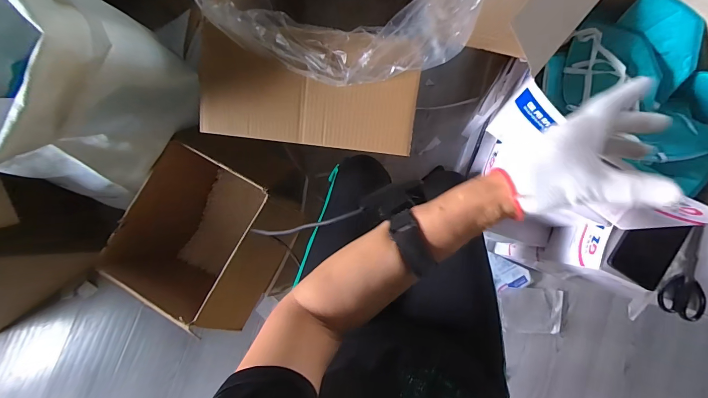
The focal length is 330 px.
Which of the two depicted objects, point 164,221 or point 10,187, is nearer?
point 10,187

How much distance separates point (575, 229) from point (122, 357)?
4.399ft

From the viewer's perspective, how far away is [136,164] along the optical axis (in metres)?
0.76

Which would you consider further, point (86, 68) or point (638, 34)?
point (86, 68)

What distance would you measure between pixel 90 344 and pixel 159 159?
751 millimetres

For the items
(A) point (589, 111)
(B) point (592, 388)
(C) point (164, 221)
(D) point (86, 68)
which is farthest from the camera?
(B) point (592, 388)

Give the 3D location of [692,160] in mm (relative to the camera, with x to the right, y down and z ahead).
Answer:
(420, -48, 410)

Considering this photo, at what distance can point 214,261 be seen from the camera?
0.98 metres

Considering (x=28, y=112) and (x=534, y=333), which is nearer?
(x=28, y=112)

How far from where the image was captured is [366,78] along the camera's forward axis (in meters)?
0.55

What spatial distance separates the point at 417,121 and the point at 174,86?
28.16 inches

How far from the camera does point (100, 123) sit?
0.59 metres

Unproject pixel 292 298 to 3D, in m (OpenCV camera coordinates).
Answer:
(-0.057, 0.093, 0.309)

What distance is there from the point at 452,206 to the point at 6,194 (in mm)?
918

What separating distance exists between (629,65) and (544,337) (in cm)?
86.6

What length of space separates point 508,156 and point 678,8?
10.22 inches

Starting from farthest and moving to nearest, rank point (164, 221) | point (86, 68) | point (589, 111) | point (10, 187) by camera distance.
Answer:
point (164, 221)
point (10, 187)
point (86, 68)
point (589, 111)

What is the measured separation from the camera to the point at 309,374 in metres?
0.28

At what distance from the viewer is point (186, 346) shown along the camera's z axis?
1.06 meters

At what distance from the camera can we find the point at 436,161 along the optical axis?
110.3 cm

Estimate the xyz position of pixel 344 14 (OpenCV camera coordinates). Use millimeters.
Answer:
(-35, -661, 1185)

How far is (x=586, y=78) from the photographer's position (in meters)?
0.44

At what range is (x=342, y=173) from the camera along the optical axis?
630 mm
